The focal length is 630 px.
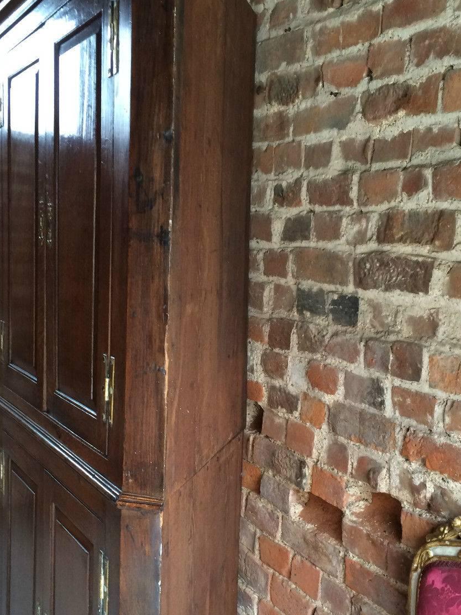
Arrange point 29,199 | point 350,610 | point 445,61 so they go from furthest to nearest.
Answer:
point 29,199 → point 350,610 → point 445,61

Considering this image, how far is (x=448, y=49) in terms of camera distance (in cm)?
121

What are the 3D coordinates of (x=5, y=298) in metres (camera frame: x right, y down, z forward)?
(-0.71, -0.03, 1.98)

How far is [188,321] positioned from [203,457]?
0.34 m

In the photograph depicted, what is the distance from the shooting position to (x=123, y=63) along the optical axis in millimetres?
1261

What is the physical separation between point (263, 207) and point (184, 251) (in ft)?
1.37

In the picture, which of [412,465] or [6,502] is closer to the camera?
[412,465]

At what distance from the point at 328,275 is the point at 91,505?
2.49 ft

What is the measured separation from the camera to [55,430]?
1.60 meters

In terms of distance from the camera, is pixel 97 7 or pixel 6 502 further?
pixel 6 502

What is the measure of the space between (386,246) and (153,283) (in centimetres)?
49

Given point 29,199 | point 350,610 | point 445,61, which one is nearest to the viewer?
point 445,61

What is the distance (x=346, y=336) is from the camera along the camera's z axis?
1418mm

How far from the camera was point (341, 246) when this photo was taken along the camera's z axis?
1.43 m

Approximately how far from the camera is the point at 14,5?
180 cm

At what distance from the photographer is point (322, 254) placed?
58.3 inches

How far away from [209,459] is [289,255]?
534 mm

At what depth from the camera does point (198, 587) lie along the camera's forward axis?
1.46 m

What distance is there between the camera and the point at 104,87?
4.41 feet

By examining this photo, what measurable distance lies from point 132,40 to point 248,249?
2.03 ft

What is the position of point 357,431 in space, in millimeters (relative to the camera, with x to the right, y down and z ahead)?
(282, 275, 1395)

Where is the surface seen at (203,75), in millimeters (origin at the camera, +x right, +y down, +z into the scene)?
(-58, -481, 1352)
